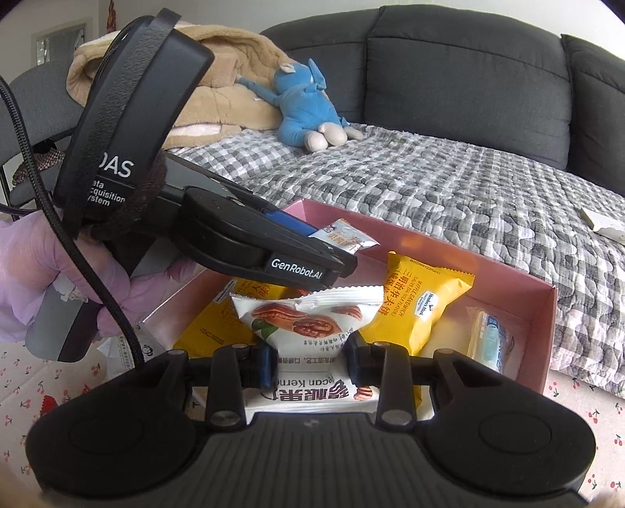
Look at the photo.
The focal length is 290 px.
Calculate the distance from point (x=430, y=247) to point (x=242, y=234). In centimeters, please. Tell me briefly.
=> 17.1 cm
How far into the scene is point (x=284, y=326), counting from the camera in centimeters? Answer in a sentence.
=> It's about 11.8 cm away.
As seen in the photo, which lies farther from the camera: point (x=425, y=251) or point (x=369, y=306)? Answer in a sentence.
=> Point (x=425, y=251) is deeper.
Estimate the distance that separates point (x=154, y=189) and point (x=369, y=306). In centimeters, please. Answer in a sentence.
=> My estimate is 10.3 cm.
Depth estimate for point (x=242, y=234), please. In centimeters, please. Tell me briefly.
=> Roughly 10.2 cm.
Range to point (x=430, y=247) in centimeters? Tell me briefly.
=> Estimated at 22.3 cm.
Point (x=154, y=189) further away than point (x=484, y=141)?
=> No
